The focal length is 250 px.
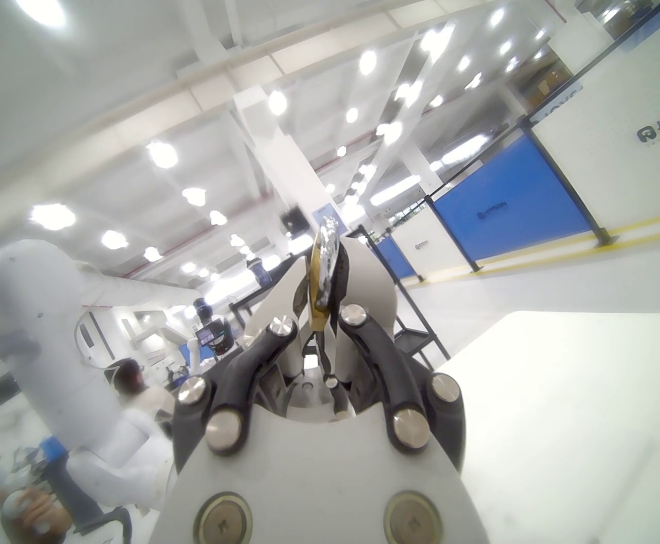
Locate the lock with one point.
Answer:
(320, 289)

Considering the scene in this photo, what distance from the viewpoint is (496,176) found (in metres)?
2.292

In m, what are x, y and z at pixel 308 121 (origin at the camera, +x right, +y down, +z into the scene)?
(-0.463, -3.150, 5.504)

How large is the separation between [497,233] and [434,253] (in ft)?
3.635

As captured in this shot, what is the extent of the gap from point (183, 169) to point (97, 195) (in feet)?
5.226

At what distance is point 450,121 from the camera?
742.4cm

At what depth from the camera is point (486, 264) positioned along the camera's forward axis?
3.033m

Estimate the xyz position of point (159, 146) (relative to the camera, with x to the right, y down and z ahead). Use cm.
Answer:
(-297.6, -202.9, 420.7)

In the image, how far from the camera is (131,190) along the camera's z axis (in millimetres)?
4684

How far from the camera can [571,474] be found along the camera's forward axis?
24.1 cm

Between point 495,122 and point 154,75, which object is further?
point 495,122

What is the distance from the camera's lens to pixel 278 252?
7759mm

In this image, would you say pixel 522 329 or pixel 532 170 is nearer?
pixel 522 329

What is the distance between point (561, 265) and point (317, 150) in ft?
19.029

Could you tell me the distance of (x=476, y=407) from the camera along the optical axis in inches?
16.74

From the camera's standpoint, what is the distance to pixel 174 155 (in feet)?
14.995

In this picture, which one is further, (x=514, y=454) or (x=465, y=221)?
(x=465, y=221)

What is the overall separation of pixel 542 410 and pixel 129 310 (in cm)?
858.0
